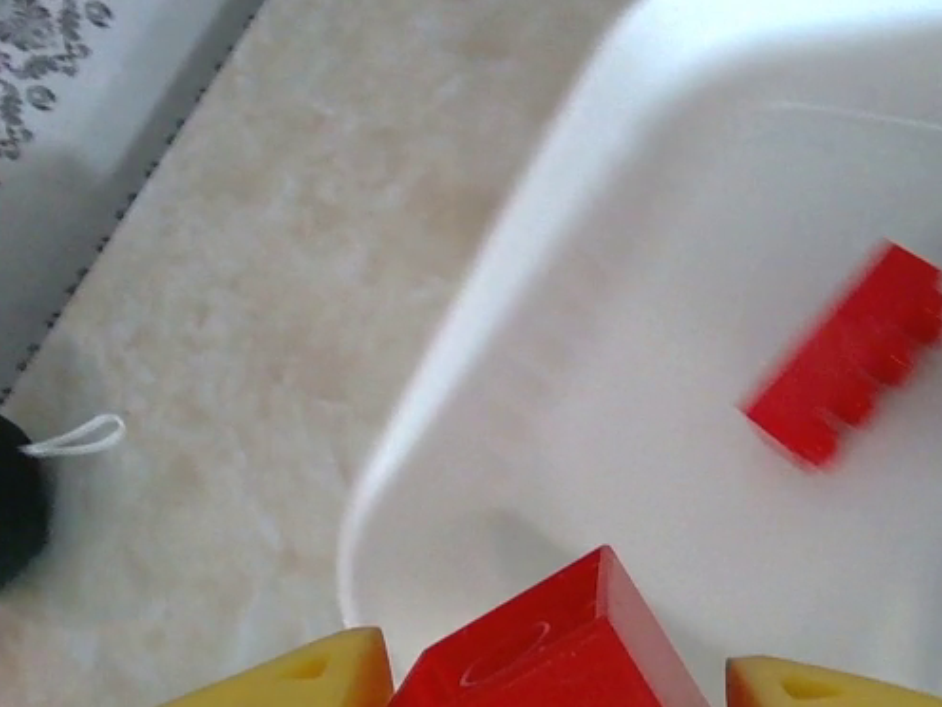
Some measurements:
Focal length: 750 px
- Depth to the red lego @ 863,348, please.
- Close to 20.3 cm.
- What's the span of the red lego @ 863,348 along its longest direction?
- Around 6.3 cm, longest side.
